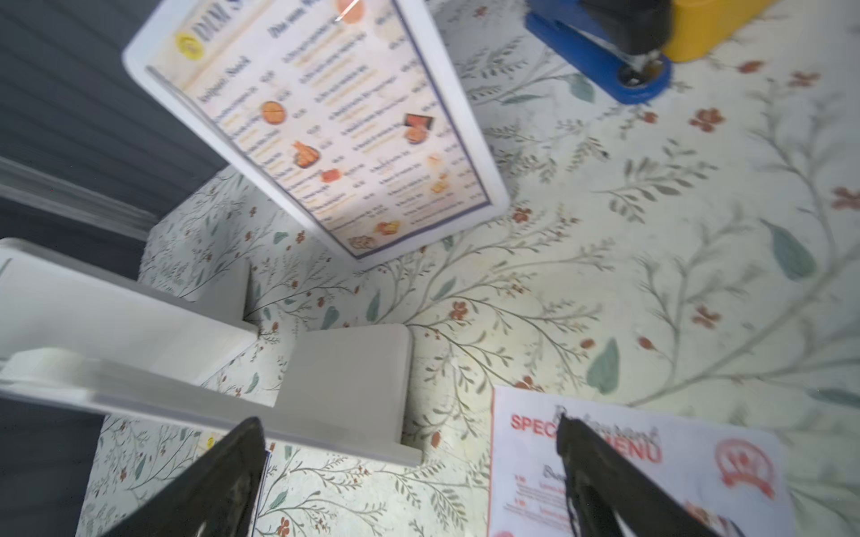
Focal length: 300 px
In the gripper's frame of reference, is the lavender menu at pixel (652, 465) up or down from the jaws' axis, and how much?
down by 81 millimetres
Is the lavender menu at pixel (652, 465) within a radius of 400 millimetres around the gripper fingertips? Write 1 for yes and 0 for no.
1
